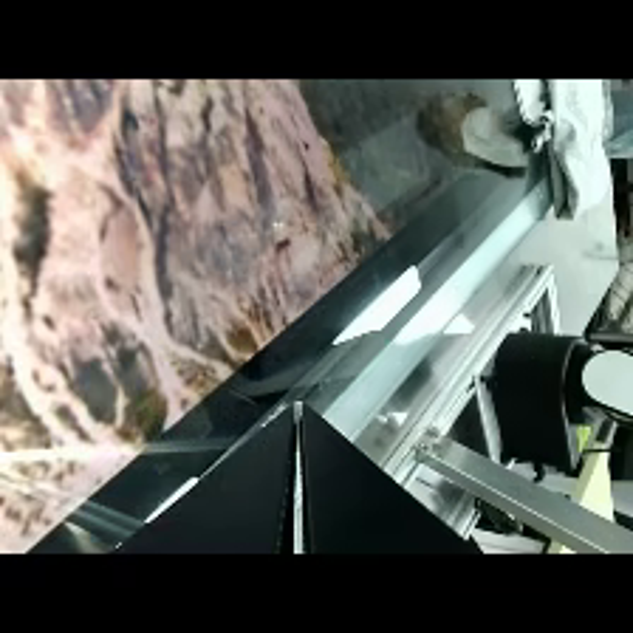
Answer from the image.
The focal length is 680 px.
Is pixel (566, 148) or pixel (343, 315) the nearer one?
Answer:
pixel (343, 315)
What's the as-the-crow-flies distance from pixel (566, 148) to pixel (343, 315), in cm? Round it.
Answer:
That's roughly 53 centimeters.
Which is at a greater distance from the camera, pixel (495, 162) or pixel (394, 281)?
Answer:
Pixel (495, 162), by depth.
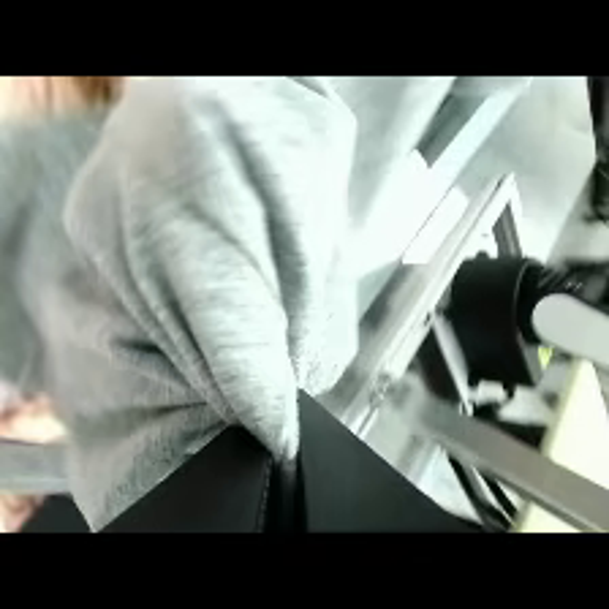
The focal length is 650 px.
Is pixel (53, 512) or pixel (430, 414) the nearer one?
Answer:
pixel (53, 512)
What's the as-the-crow-flies distance from pixel (417, 284) to pixel (441, 471), in cm? Round it.
Answer:
That's roughly 21 centimeters.
Which is at a greater distance from the camera, pixel (417, 284) or pixel (488, 178)?
Answer:
Pixel (488, 178), by depth.
